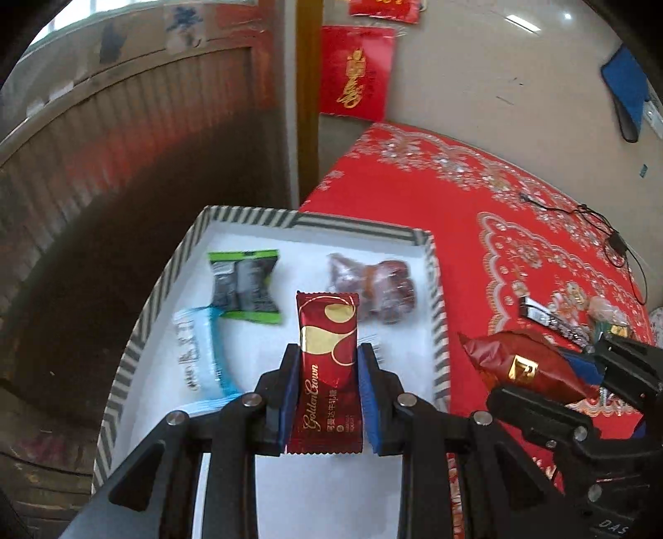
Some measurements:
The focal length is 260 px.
Q1. Along the viewing direction, how far away is the surface at (197, 170), in centimeters?
A1. Approx. 34.0 centimetres

Q2. Along the viewing direction, how far away is the surface at (436, 365), in centimeters?
A2. Approx. 16.0 centimetres

Q3. Along the viewing direction, how far away is the surface at (541, 295), in centimeters?
A3. Approx. 23.1 centimetres

Q4. Along the viewing direction, how far away is the surface at (334, 142), in centimeters?
A4. Approx. 63.2 centimetres

Q5. Along the viewing direction, how far away is the surface at (325, 270), in centimeters?
A5. Approx. 23.0 centimetres

